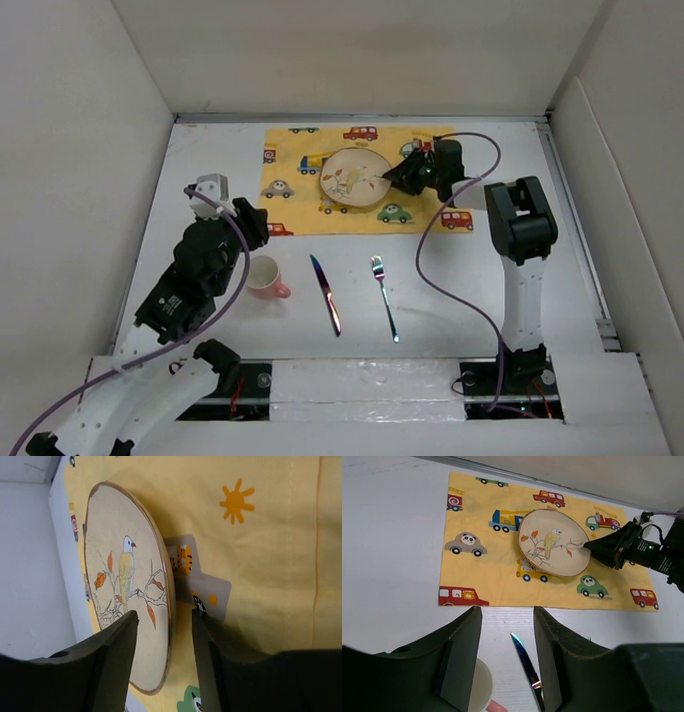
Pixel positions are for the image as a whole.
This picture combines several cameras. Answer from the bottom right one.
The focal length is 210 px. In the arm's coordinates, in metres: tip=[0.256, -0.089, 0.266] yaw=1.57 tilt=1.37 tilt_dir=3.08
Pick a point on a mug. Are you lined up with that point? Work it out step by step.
Mug: pixel (481, 691)
Where the gripper would land if it went straight down: (469, 659)
Offset right in the image ~ 0.012 m
Offset up in the image ~ -0.051 m
Image right, in the arm's axes = (cos(yaw), sin(yaw)) = (cos(1.57), sin(1.57)) = (0.001, 1.000)
Image up, in the arm's axes = (-sin(yaw), cos(yaw)) = (-1.000, 0.001)
Move = offset right * image right + offset up * image up = 0.012 * (0.001, 1.000) + (-0.051) * (-1.000, 0.001) = (0.051, 0.012) m
Target = tip + move = (0.256, -0.089) + (0.051, 0.012) = (0.307, -0.077) m
Length of the move = sqrt(0.051**2 + 0.012**2) = 0.052 m
Lined up (within 0.02 m)? 0.052 >= 0.02, so no
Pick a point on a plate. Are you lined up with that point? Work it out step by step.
Plate: pixel (553, 542)
Where the gripper would land if it went straight down: (469, 659)
Offset right in the image ~ 0.182 m
Offset up in the image ~ 0.289 m
Image right, in the arm's axes = (cos(yaw), sin(yaw)) = (cos(1.57), sin(1.57)) = (0.001, 1.000)
Image up, in the arm's axes = (-sin(yaw), cos(yaw)) = (-1.000, 0.001)
Move = offset right * image right + offset up * image up = 0.182 * (0.001, 1.000) + 0.289 * (-1.000, 0.001) = (-0.289, 0.182) m
Target = tip + move = (0.256, -0.089) + (-0.289, 0.182) = (-0.033, 0.093) m
Length of the move = sqrt((-0.289)**2 + 0.182**2) = 0.342 m
Lined up (within 0.02 m)? 0.342 >= 0.02, so no
